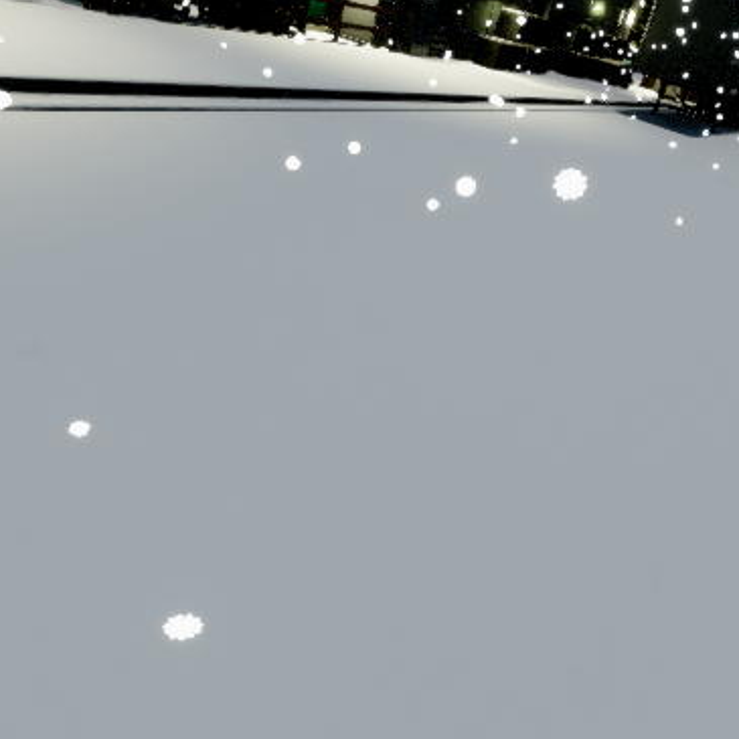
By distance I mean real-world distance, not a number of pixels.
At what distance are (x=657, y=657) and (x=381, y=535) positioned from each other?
4.24 ft

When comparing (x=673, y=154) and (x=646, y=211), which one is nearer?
(x=646, y=211)

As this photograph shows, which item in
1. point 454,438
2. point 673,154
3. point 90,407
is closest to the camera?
point 90,407

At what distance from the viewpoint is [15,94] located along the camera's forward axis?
7506 millimetres

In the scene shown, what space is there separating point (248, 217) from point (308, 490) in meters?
3.46

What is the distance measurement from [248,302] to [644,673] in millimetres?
3267

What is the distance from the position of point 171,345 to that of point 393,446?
4.95 feet

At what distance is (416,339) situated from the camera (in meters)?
4.73

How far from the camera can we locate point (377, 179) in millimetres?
7878

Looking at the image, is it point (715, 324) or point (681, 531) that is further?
point (715, 324)

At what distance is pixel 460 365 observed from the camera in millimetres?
4537

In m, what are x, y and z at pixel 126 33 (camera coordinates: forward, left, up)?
(11.26, 4.32, 6.02)

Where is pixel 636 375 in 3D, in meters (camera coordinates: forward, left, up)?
(4.92, -2.09, -0.03)

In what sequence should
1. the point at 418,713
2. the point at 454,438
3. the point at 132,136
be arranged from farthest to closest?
the point at 132,136, the point at 454,438, the point at 418,713

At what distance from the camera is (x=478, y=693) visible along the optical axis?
263 centimetres

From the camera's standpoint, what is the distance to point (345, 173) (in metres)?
7.82

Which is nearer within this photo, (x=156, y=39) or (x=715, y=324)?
(x=715, y=324)

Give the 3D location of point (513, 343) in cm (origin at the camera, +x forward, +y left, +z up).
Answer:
(496, -112, 22)

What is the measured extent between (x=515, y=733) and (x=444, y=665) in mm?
338

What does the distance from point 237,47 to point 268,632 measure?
1266cm

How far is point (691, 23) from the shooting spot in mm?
17521

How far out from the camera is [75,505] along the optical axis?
3.02 metres

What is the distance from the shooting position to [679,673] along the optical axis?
284cm
